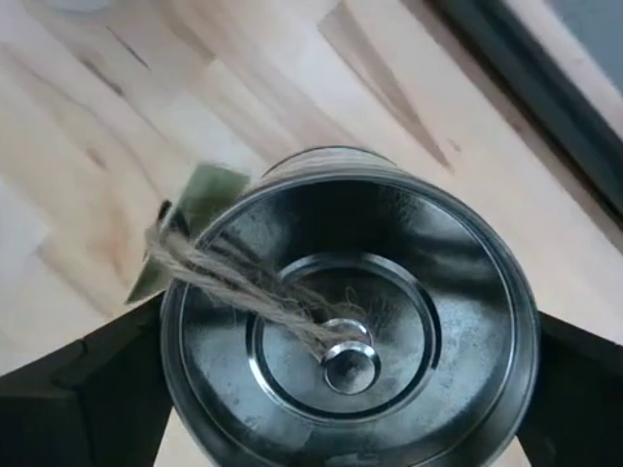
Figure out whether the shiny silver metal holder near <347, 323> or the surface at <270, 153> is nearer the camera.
the shiny silver metal holder near <347, 323>

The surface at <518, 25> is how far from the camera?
22.8 centimetres

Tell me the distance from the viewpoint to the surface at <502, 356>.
8.6 centimetres

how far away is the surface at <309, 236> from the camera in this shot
8.3 centimetres

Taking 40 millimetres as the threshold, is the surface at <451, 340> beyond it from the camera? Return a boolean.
true

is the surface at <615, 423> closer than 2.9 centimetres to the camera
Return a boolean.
false

